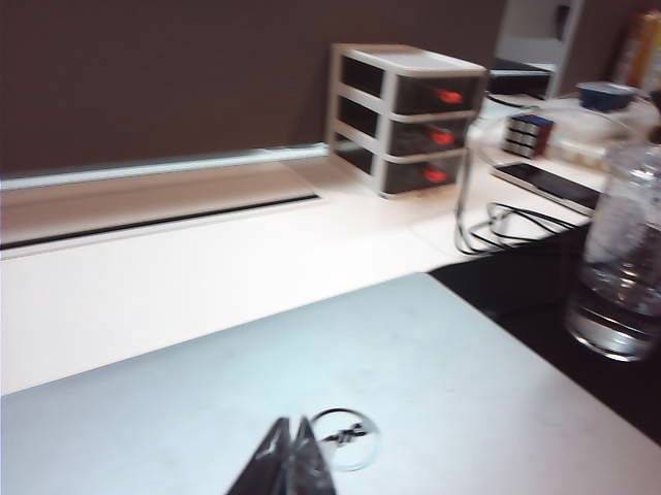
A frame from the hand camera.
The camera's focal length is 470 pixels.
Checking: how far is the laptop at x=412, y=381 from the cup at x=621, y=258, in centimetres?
17.8
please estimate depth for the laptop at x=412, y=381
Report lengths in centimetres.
29.9
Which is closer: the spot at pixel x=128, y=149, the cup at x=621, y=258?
cup at x=621, y=258
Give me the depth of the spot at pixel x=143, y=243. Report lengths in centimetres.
45.2
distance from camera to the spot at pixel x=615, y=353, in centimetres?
35.7
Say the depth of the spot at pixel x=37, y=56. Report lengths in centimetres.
46.6
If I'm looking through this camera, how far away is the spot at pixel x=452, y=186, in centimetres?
65.9
